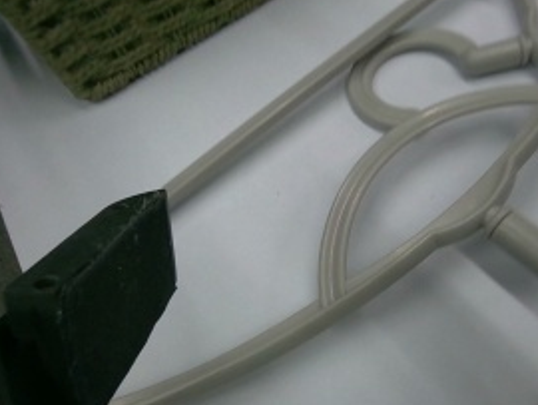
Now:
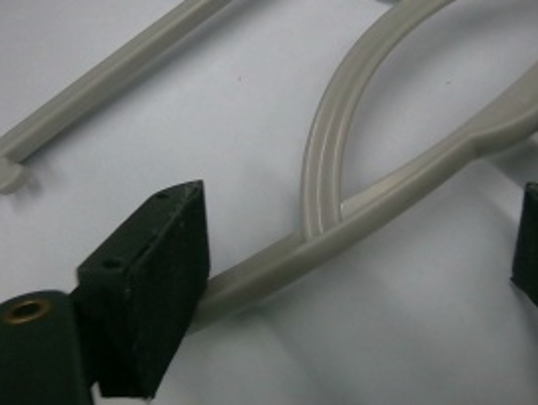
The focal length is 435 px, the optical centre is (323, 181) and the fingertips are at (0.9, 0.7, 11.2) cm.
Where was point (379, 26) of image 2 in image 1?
[372, 157]
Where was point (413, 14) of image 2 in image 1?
[396, 147]
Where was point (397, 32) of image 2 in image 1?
[385, 161]
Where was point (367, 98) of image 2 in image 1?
[366, 205]
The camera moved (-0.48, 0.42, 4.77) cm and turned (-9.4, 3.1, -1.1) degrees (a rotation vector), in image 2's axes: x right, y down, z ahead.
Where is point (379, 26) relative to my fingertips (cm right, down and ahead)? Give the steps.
In image 1: (372, 157)
Lens distortion: small
With the camera's turn undone = (372, 157) rotated by (9.4, -3.1, 1.1) degrees = (350, 85)
Shift in y = 85 - 26 = 59 px
Pixels from centre = 85 - 181 = -96 px
Depth = (focal length * move down - pixels from centre * move ahead) / shift = (435 * 0.42 - (-96) * 4.77) / 59 = (182.7 - (-457.92)) / 59 = 640.62 / 59 = 10.9 cm
Right of the camera = (x - centre x) * depth / focal length = (379 - 323) * 10.9 / 435 = 1.4 cm
Down from the camera = (y - centre y) * depth / focal length = (26 - 181) * 10.9 / 435 = -3.9 cm
From the fingertips = (right, down, depth) - fingertips = (1.4, -3.9, 10.9) - (0.9, 0.7, 11.2) = (0.5, -4.6, -0.3) cm
Between the fingers? no
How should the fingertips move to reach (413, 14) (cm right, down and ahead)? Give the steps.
In image 1: (396, 147)
Lens distortion: small
With the camera's turn undone = (396, 147) rotated by (9.4, -3.1, 1.1) degrees = (375, 75)
Shift in y = 75 - 14 = 61 px
Pixels from centre = 75 - 181 = -106 px
Depth = (focal length * move down - pixels from centre * move ahead) / shift = (435 * 0.42 - (-106) * 4.77) / 61 = (182.7 - (-505.62)) / 61 = 688.32 / 61 = 11.3 cm
Right of the camera = (x - centre x) * depth / focal length = (413 - 323) * 11.3 / 435 = 2.3 cm
Down from the camera = (y - centre y) * depth / focal length = (14 - 181) * 11.3 / 435 = -4.3 cm
From the fingertips = (right, down, depth) - fingertips = (2.3, -4.3, 11.3) - (0.9, 0.7, 11.2) = (1.4, -5.0, 0.1) cm
Between the fingers? no
